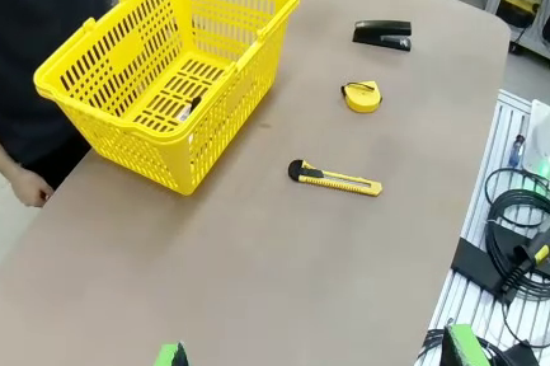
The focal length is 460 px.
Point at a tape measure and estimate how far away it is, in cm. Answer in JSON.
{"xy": [362, 98], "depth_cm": 76.8}
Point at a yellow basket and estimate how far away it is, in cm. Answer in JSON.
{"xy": [159, 81], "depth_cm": 78.7}
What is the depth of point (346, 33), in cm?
89.4
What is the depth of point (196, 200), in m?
0.68
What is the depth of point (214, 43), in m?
0.80
